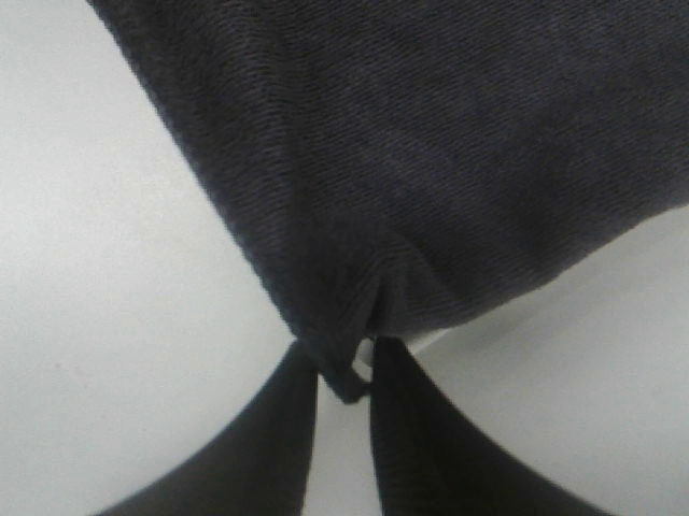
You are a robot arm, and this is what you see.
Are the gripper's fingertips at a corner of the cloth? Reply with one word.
Yes
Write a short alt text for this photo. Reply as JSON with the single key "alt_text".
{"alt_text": "Two dark gripper fingers at the corner of a piece of dark fabric on a pale surface"}
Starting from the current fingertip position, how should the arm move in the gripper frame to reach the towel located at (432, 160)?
right: 0.9 in, then up: 1.7 in, then forward: 1.1 in
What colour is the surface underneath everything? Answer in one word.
White
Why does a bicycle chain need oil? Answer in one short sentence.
Oil reduces friction and wear between the chain's moving parts and helps prevent rust.
